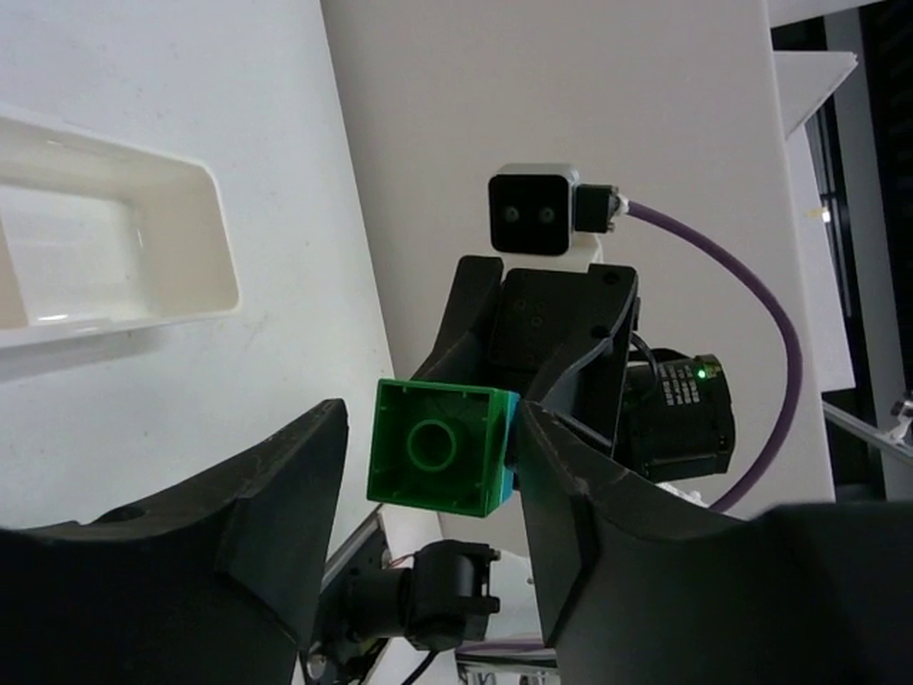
### Can you estimate how wide the green brick actually is in cm? Roughly is fine. Number only.
4

### Which one is more in the foreground, the green brick or the white tray?
green brick

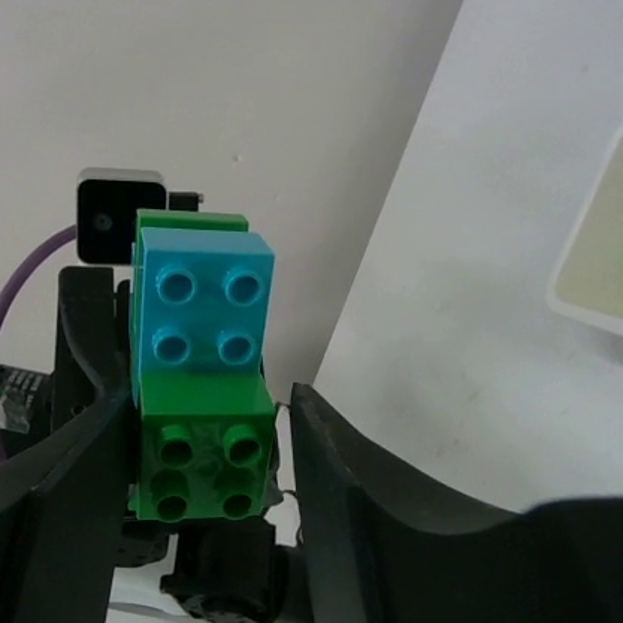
### Which one is more in the foreground, the tray or the green brick?
green brick

